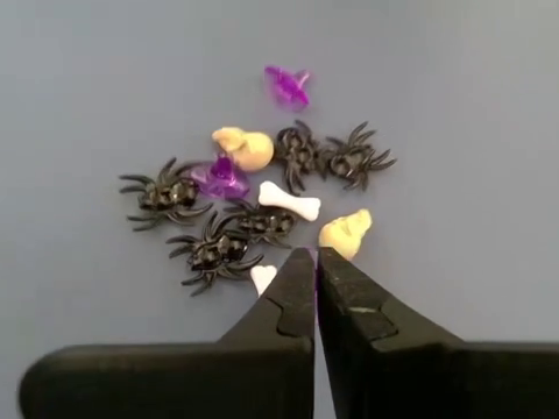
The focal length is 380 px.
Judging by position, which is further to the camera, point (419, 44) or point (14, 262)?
point (419, 44)

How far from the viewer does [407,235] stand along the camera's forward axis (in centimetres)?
15.7

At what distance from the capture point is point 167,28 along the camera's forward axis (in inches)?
6.66

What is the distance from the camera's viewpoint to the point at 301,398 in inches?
1.48

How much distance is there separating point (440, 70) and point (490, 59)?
34 mm

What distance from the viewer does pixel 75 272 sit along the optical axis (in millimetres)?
127

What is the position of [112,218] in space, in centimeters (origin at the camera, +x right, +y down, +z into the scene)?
(-6.0, 0.3, 13.6)

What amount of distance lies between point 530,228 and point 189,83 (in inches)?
6.48

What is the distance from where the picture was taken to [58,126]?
0.471 feet

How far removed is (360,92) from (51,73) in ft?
0.434

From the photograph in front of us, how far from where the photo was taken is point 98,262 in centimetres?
13.0

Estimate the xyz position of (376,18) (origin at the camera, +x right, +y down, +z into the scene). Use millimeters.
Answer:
(51, -100, 197)

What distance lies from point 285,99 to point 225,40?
0.040 metres

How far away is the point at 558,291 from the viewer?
6.38 inches

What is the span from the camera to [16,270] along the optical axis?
124 millimetres

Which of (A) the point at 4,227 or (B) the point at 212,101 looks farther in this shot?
(B) the point at 212,101

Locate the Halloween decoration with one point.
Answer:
[270,196]

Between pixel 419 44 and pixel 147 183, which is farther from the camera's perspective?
pixel 419 44
